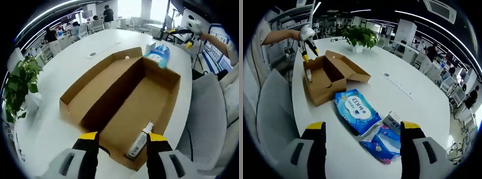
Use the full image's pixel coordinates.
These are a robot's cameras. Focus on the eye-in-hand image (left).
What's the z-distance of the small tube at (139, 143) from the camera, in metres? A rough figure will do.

0.17m

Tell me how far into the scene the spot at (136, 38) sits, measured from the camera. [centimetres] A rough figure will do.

57cm

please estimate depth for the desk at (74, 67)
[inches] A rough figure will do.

15in

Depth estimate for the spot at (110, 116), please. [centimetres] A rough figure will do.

24cm

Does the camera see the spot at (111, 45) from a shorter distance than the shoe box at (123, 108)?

Nope

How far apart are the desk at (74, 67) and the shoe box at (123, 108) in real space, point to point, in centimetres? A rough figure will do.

37cm

